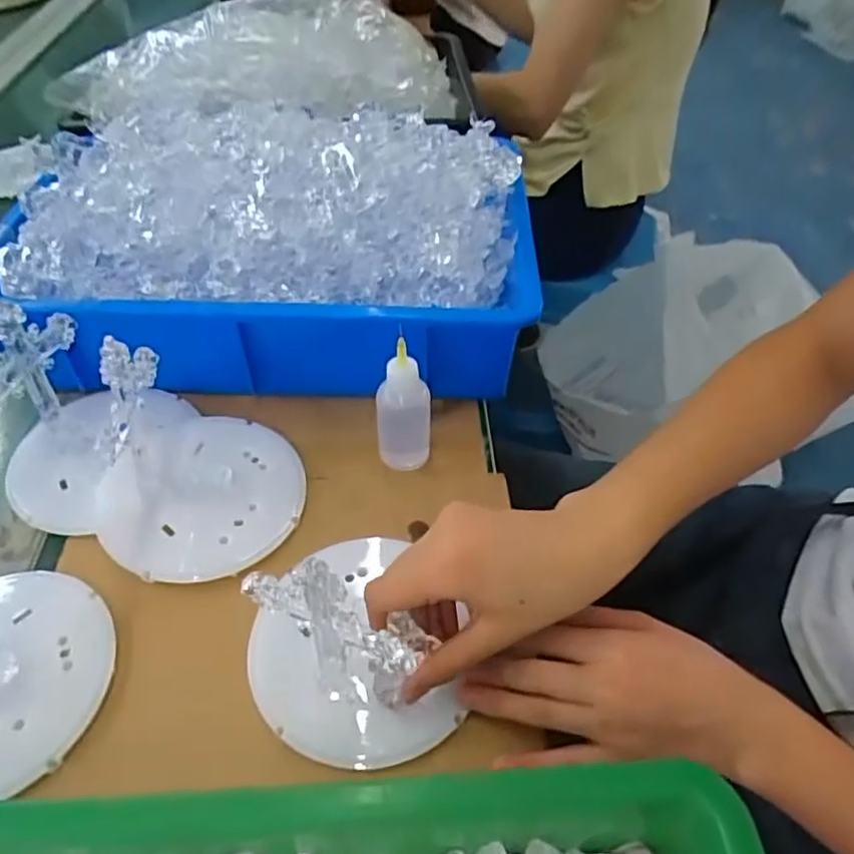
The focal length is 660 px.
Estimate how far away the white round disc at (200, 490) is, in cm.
43.3
